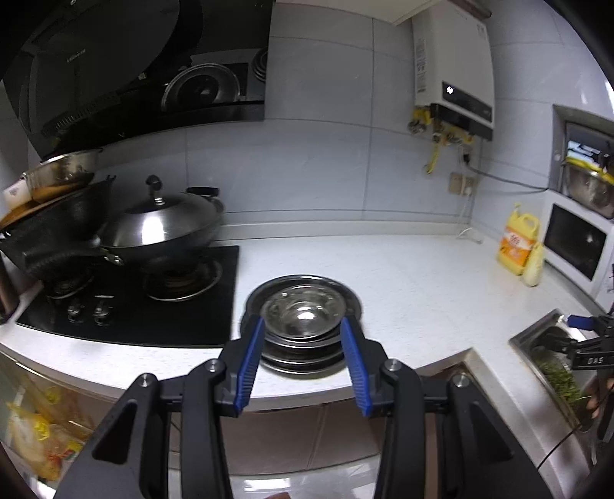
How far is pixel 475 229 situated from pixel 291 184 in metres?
0.876

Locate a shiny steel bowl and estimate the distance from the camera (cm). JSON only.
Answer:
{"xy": [303, 313], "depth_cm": 38.8}

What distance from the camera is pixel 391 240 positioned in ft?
2.643

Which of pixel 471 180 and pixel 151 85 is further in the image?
pixel 471 180

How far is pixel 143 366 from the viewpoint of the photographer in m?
0.292

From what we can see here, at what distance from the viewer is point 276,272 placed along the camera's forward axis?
58.0 cm

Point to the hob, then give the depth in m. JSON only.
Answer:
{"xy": [131, 307], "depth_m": 0.408}

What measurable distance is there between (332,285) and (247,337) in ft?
1.081

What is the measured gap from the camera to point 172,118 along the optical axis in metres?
0.523

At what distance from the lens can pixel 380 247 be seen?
2.455 feet

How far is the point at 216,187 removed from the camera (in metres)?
0.685

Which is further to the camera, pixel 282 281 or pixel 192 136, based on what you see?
pixel 192 136

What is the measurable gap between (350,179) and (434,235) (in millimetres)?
466

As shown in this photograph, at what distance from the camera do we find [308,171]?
71.8 centimetres

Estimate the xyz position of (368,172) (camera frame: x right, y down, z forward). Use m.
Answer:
(0.223, -0.298, 0.754)

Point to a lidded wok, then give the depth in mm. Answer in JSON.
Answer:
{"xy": [165, 227], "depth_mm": 381}

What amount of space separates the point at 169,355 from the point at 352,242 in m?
0.631

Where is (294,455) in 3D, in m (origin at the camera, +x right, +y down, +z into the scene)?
(-0.028, 0.566, 0.503)

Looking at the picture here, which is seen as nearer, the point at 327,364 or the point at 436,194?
the point at 327,364

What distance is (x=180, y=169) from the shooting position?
63.2 cm
